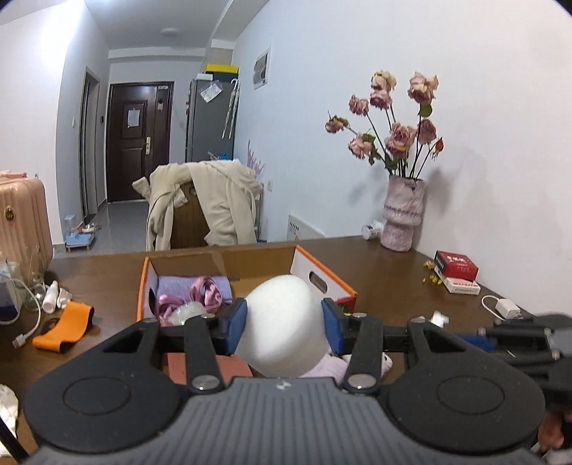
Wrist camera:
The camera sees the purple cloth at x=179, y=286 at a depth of 443 mm.
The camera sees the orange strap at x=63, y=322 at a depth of 319 mm.
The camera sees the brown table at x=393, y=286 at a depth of 593 mm.
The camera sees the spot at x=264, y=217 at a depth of 2174 mm.
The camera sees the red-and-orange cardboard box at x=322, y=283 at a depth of 505 mm.
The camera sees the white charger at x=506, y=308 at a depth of 443 mm.
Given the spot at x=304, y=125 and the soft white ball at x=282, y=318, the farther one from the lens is the spot at x=304, y=125.
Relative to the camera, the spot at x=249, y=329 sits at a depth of 129 mm.
